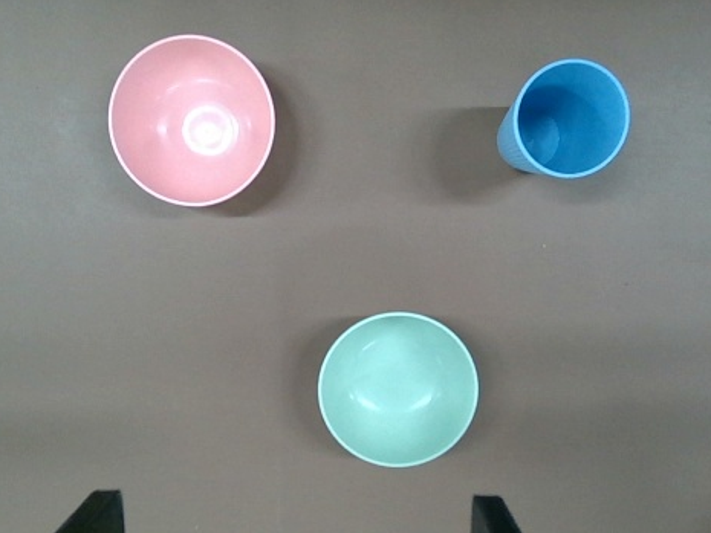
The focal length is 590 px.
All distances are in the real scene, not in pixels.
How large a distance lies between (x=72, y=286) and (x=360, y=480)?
32.6 cm

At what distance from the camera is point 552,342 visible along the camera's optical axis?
54.7cm

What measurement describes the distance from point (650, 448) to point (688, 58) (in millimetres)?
355

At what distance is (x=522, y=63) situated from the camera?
528mm

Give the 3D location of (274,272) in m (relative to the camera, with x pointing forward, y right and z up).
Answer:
(0.542, -0.074, -0.006)

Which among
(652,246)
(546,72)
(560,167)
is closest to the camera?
(546,72)

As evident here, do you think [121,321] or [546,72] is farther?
[121,321]

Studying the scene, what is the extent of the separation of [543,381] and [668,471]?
0.151 m

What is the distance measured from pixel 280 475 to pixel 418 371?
166 millimetres

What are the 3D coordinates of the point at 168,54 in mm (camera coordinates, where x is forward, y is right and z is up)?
(484, -152, 173)

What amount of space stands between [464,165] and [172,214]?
0.876ft

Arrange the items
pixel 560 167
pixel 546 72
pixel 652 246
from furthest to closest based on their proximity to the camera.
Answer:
pixel 652 246 > pixel 560 167 > pixel 546 72

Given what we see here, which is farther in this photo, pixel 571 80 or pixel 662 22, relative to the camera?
pixel 662 22

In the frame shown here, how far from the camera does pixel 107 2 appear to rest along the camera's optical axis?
20.56 inches

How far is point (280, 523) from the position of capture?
56.0 centimetres

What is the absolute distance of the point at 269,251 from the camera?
1.772ft

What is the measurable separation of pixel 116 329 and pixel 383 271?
9.99 inches

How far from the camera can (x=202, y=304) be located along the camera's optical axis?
544 millimetres

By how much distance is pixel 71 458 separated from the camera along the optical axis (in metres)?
0.554

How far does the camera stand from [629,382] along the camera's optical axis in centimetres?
55.0

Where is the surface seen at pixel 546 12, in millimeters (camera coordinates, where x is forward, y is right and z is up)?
(524, 166, 220)

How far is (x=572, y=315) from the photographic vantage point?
54.5 centimetres

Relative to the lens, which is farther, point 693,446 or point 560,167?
point 693,446
